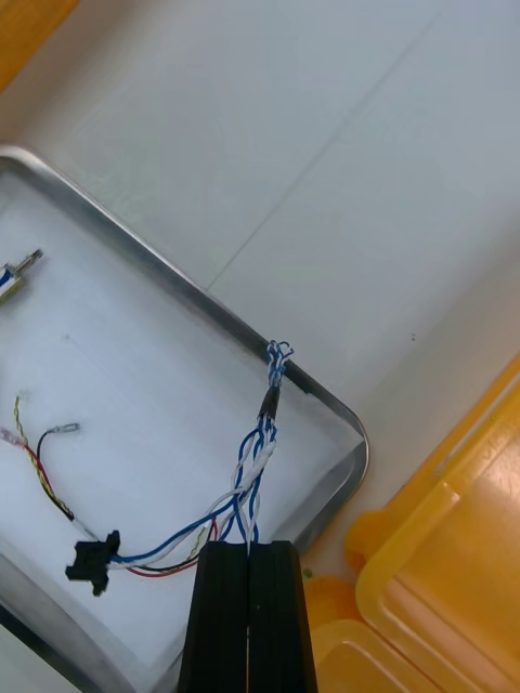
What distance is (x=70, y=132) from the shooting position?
311mm

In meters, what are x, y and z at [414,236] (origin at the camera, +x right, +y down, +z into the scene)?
(0.121, -0.081, 0.314)

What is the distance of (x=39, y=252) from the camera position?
30.7 centimetres

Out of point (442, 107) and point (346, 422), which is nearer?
point (346, 422)

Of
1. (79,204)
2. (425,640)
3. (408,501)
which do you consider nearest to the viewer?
(425,640)

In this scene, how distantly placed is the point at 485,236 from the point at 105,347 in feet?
0.954

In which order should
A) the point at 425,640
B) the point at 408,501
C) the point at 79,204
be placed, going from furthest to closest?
1. the point at 79,204
2. the point at 408,501
3. the point at 425,640

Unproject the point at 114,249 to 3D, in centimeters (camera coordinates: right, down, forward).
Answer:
(-9.9, -7.0, 30.9)

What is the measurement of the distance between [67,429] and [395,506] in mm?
239

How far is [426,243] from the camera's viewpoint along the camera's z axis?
1.031ft

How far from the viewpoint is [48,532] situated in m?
0.306

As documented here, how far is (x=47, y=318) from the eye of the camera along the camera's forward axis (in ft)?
1.009

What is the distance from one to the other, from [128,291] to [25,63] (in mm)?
186

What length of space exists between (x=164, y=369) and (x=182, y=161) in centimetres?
15.3

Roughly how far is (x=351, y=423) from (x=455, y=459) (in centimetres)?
6.3

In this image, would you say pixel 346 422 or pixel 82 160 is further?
pixel 82 160

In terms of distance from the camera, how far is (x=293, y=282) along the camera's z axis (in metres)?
0.313

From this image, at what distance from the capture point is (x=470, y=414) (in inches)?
12.20

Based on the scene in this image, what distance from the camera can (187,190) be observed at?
31.2 centimetres

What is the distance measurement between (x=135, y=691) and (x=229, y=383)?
0.222 m

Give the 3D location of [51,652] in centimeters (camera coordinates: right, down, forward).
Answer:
(-13.2, 20.3, 27.9)

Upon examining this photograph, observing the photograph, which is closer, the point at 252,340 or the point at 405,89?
the point at 252,340

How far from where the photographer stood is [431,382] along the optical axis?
313mm
